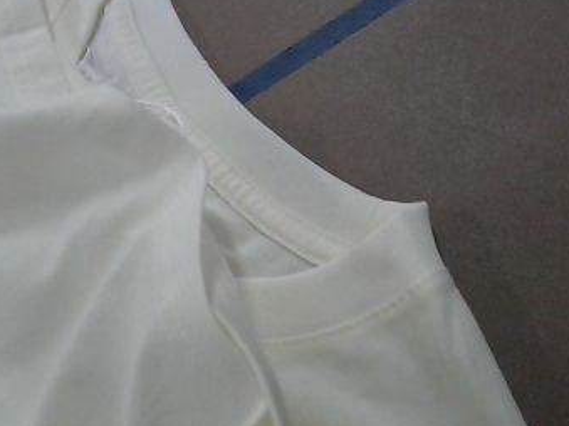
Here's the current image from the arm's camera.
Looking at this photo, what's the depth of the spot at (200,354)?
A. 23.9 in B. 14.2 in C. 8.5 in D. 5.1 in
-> C
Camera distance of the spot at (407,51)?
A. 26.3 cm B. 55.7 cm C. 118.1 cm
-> A
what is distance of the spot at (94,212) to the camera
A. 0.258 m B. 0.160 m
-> A
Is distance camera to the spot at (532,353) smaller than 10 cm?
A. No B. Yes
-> A
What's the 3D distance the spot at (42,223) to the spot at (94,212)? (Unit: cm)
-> 2.1 cm.
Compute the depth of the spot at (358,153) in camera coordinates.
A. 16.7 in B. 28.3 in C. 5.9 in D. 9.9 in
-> D
